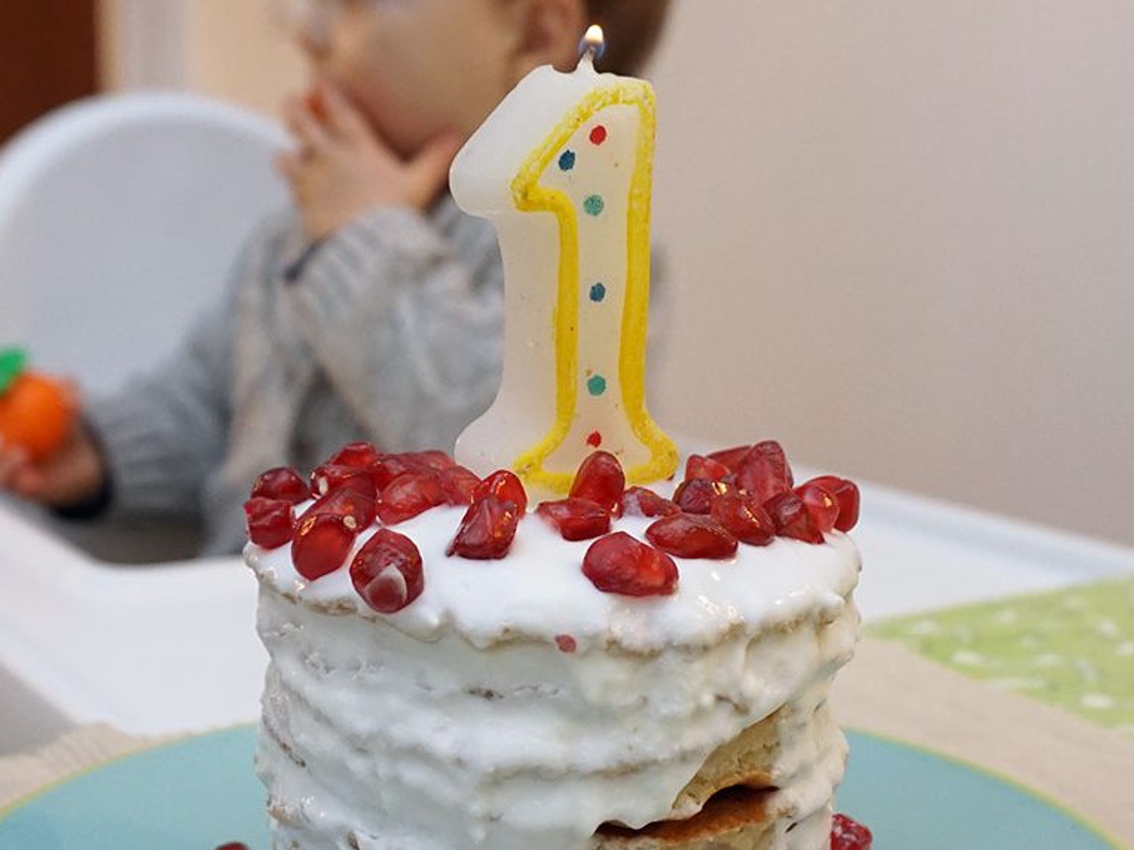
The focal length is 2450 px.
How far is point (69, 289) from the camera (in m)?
1.44
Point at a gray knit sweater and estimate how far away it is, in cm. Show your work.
Position in the image: (311, 363)
Endpoints: (109, 480), (497, 256)
Apparent span = sqrt((497 - 109)**2 + (480 - 256)**2) = 448 px
Physical span ~ 23.2 cm
Depth = focal length * physical span / apparent span = 2450 * 23.2 / 448 = 126.9 cm
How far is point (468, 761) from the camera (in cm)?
67.5
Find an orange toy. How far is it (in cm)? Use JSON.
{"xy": [17, 404], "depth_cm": 127.5}
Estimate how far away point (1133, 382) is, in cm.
132.9
